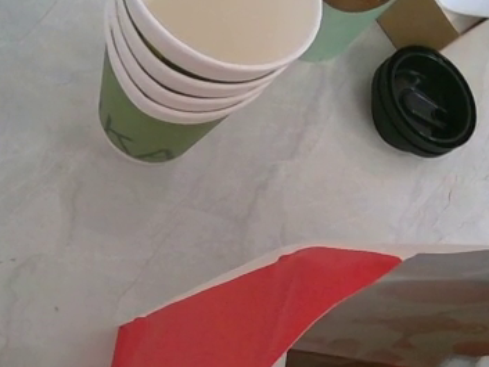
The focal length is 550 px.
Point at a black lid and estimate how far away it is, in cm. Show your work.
Pixel: (423, 103)
Edges: (390, 59), (451, 150)
Size in the image = √((451 - 390)² + (150 - 59)²) = 110 px
Real size ≈ 8.4 cm
Distance = focal length × real size / size in the image = 550 × 8.4 / 110 = 42.0 cm
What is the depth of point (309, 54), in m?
0.42
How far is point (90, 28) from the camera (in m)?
0.37
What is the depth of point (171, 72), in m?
0.22
